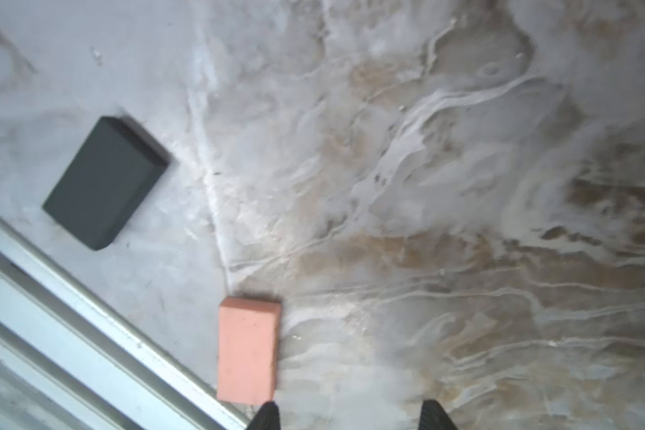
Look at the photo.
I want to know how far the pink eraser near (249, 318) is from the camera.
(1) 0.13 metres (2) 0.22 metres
1
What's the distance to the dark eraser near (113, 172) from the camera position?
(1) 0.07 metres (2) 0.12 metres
2
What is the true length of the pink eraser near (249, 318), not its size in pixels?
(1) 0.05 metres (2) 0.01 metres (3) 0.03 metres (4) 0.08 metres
1
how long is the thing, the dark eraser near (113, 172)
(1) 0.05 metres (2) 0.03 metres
1
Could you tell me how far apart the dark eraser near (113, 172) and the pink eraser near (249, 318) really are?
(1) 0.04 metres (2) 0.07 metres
2
